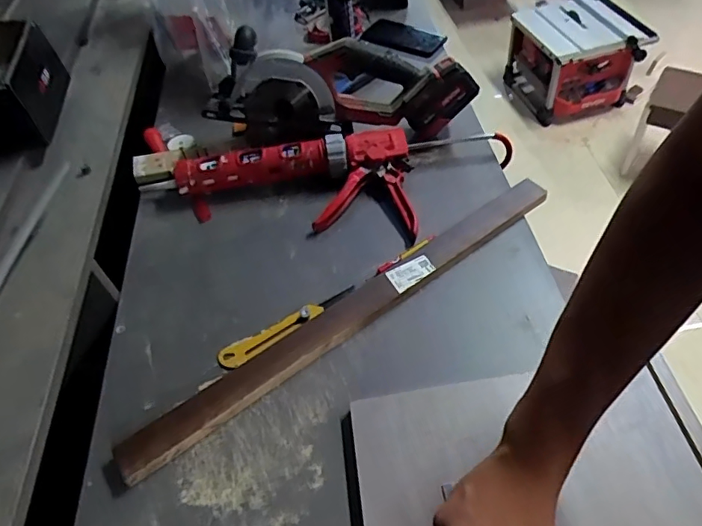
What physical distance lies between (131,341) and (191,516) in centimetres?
24.1

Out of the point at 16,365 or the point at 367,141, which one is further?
the point at 367,141

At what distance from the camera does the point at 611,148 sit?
2.047m

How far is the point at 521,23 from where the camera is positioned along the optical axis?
2127mm

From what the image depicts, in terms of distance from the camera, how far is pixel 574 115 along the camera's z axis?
211.6cm

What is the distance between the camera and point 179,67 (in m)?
1.026

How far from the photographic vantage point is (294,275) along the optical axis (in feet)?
2.310

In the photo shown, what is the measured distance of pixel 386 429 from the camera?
53.7 centimetres

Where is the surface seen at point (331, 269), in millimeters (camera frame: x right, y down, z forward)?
(-26, 9, 706)

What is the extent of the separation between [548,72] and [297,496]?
1.952 metres

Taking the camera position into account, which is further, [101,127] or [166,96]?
[166,96]

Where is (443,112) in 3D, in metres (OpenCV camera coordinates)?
(0.147, -0.238, 0.815)

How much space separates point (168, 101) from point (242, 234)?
0.402m

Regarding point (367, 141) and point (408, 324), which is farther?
point (367, 141)

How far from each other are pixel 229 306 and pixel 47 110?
1.290ft

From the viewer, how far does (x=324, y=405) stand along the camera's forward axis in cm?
58.4

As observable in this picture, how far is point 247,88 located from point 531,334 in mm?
550

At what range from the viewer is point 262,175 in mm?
795

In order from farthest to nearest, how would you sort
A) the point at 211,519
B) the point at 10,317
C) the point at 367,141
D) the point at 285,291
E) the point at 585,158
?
the point at 585,158 → the point at 367,141 → the point at 285,291 → the point at 10,317 → the point at 211,519

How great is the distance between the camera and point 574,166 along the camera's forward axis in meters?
2.041

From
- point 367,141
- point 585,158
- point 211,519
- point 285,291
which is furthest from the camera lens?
point 585,158

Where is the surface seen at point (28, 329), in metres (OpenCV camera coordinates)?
(-0.345, 0.071, 0.577)

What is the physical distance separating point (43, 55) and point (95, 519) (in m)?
0.623
